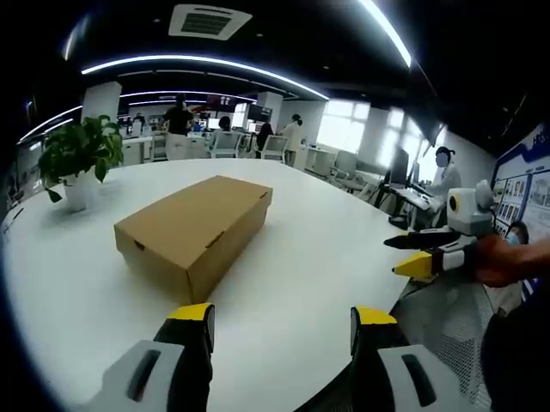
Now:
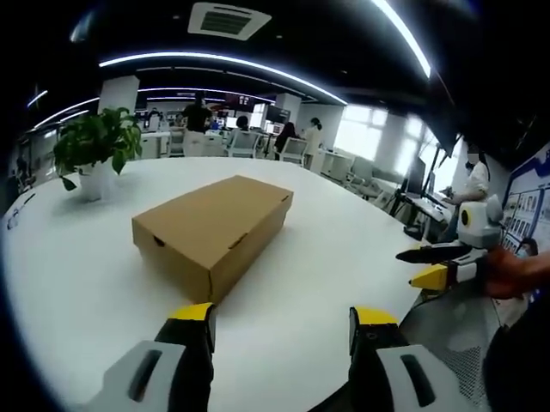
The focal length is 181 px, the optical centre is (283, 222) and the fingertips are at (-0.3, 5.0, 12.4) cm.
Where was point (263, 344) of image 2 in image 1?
[250, 341]
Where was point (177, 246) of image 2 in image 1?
[156, 249]
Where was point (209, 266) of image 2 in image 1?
[186, 266]
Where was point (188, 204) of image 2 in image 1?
[168, 207]
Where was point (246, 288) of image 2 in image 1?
[229, 286]
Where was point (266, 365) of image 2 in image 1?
[255, 362]
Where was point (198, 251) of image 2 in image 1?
[176, 252]
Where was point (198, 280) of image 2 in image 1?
[179, 281]
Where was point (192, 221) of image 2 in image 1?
[171, 224]
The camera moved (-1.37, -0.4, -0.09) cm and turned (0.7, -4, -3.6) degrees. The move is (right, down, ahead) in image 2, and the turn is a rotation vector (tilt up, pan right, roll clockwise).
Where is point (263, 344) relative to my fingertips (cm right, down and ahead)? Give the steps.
In image 1: (250, 341)
Lens distortion: too large to triangulate
Depth ~ 18.5 cm
Right of the camera ~ -2.4 cm
Down from the camera ~ 14.9 cm
Offset = (right, down, depth) - fingertips = (-2.4, 14.9, 18.5) - (-0.3, 5.0, 12.4) = (-2.1, 9.9, 6.1) cm
Between the fingers? no
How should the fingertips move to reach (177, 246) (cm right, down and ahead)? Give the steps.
In image 1: (156, 249)
Lens distortion: too large to triangulate
Depth ~ 17.6 cm
Right of the camera ~ -11.8 cm
Down from the camera ~ 2.6 cm
Offset = (right, down, depth) - fingertips = (-11.8, 2.6, 17.6) - (-0.3, 5.0, 12.4) = (-11.5, -2.4, 5.2) cm
Between the fingers? no
